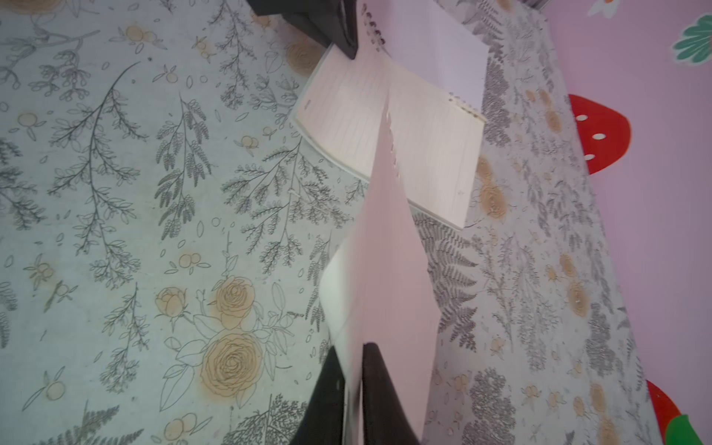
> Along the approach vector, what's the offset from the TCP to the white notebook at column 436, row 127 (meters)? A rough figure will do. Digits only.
0.25
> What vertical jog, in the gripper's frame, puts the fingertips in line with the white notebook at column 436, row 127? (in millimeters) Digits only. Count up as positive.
44
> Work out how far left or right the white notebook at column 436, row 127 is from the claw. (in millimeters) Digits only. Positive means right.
100
